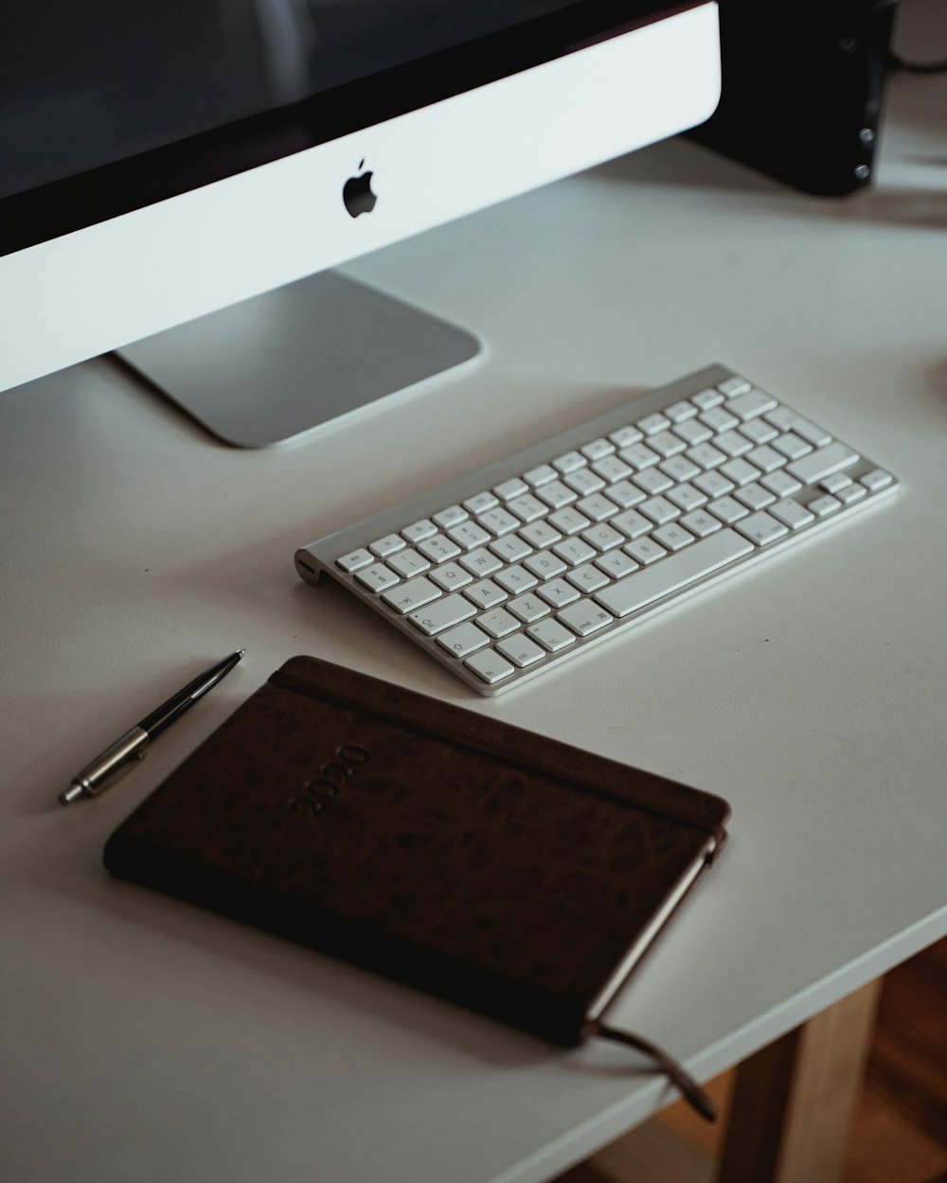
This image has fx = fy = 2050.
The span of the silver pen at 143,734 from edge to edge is 0.9 centimeters.
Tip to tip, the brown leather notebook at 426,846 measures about 21.0 centimeters.
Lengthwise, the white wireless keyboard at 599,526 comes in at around 26.5 centimeters.
